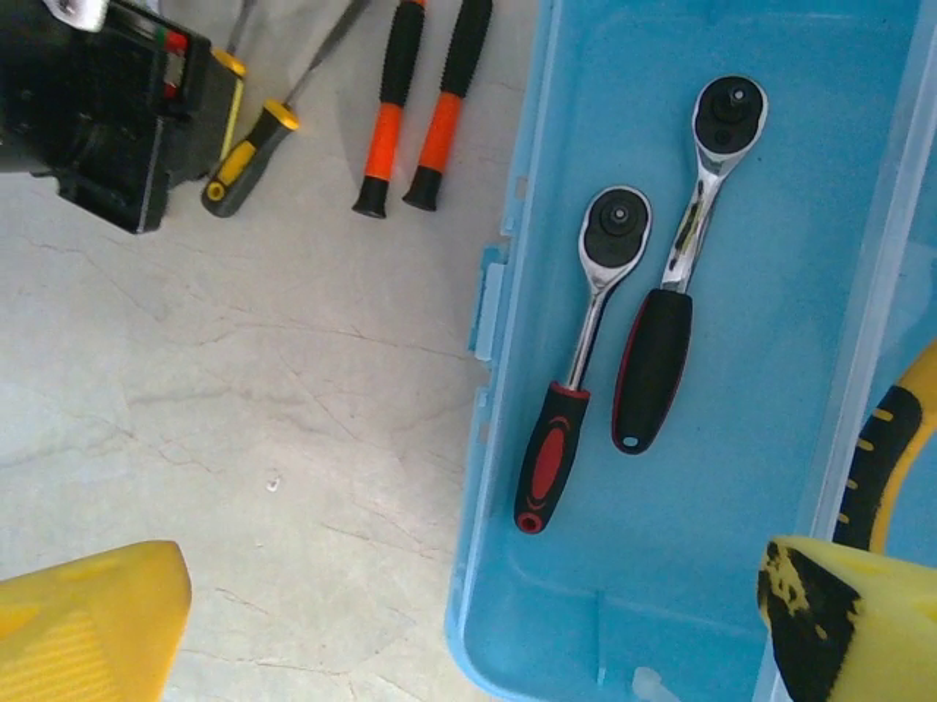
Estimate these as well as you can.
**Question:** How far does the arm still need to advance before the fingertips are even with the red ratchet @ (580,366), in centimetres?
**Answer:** Roughly 14.3 centimetres.

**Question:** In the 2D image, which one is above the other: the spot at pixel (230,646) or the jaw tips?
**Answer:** The jaw tips.

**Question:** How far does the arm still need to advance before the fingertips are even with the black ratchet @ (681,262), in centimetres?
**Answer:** Roughly 15.3 centimetres.

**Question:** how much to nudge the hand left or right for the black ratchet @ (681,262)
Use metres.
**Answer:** Right: 0.085 metres.

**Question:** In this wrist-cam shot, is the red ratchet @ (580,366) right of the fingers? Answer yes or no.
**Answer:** Yes.

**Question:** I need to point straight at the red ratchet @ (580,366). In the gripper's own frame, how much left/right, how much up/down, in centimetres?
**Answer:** Right: 4.7 centimetres, down: 3.8 centimetres.

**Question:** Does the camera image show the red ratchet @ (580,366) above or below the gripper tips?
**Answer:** Above.

